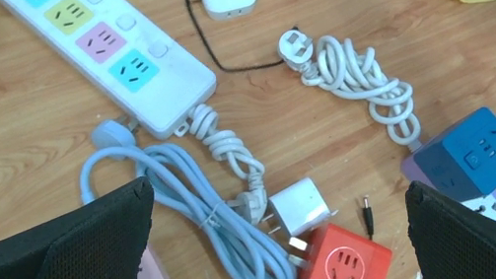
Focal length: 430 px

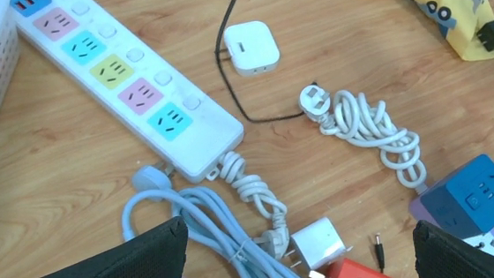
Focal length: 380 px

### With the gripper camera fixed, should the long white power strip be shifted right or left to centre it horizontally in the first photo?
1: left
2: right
2

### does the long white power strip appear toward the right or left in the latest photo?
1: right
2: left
2

